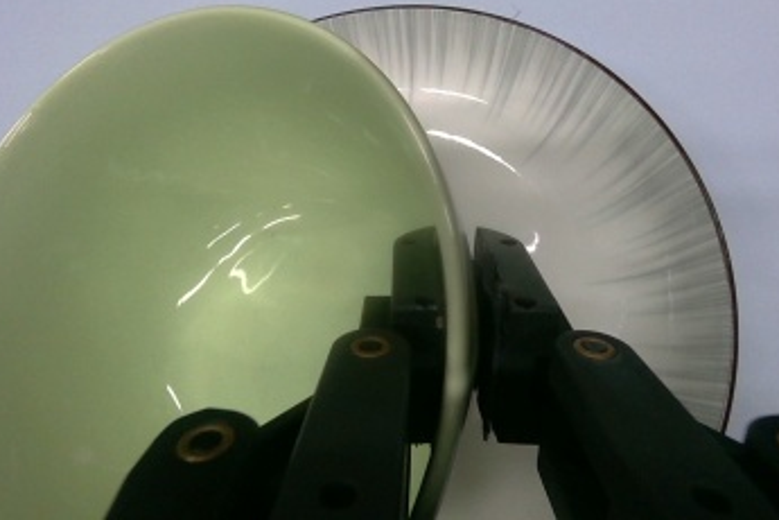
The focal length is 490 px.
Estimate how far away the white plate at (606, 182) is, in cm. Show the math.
Actual span ≈ 14.0 cm
Edges: (367, 12), (735, 316)
Span in pixels = sqrt((735 - 367)^2 + (316 - 12)^2) = 477 px
Depth = focal length * actual span / span in pixels = 490 * 14.0 / 477 = 14.4 cm
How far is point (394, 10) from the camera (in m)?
0.162
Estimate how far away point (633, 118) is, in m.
0.139
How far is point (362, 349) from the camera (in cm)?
7.4
